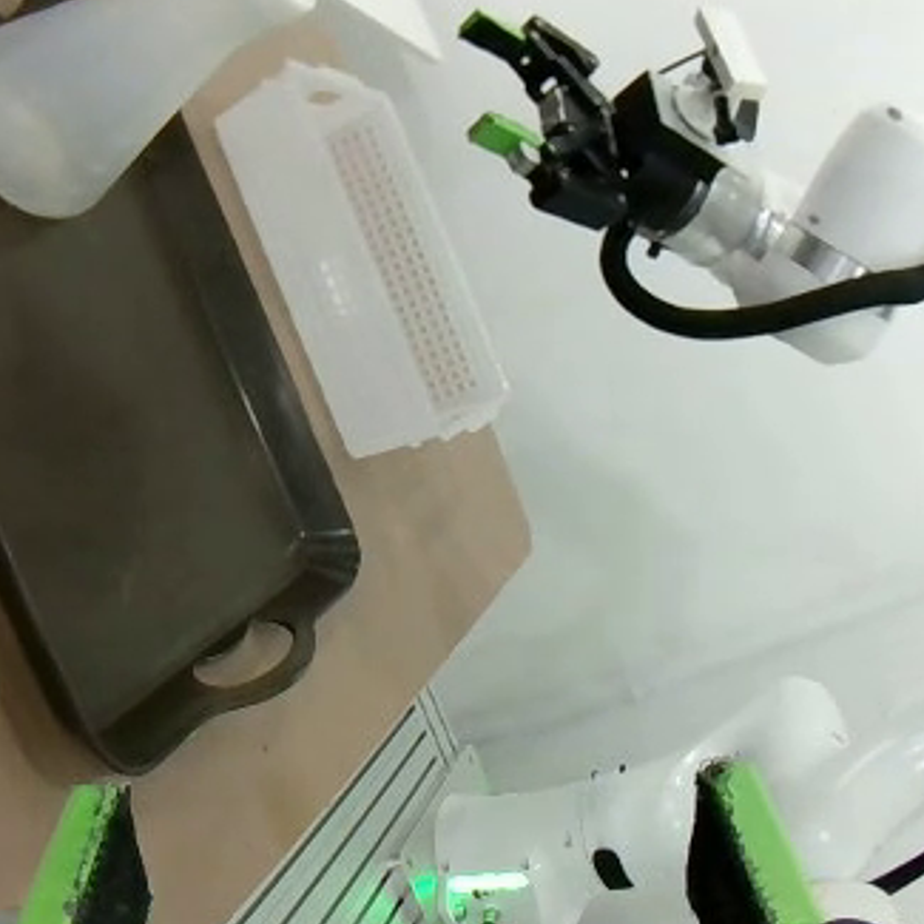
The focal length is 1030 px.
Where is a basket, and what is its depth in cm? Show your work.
Pixel: (314, 143)
Endpoints: (284, 68), (435, 436)
Size in the image = √((435 − 284)² + (436 − 68)²) = 398 px
Actual size ≈ 27.9 cm
Distance from the camera = focal length × actual size ÷ size in the image = 1030 × 27.9 ÷ 398 = 72.2 cm
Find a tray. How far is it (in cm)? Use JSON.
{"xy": [117, 422], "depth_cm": 49.8}
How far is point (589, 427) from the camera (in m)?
1.75
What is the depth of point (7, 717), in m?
0.38
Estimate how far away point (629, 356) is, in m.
1.69
